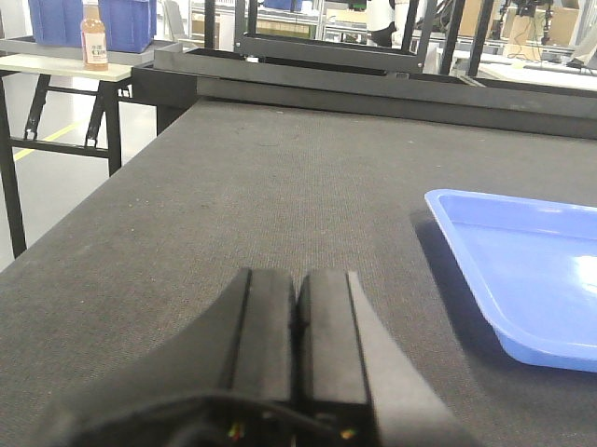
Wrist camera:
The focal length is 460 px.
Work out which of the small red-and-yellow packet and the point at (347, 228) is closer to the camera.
Not in view.

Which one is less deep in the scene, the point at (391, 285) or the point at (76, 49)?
point at (391, 285)

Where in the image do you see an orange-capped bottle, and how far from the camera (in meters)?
(94, 35), 1.29 m

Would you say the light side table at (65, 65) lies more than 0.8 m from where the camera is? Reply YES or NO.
YES.

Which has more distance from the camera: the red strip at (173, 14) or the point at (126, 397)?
Red strip not found.

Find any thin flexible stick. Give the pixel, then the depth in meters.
Not in frame.

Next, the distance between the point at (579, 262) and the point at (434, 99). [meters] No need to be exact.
0.56

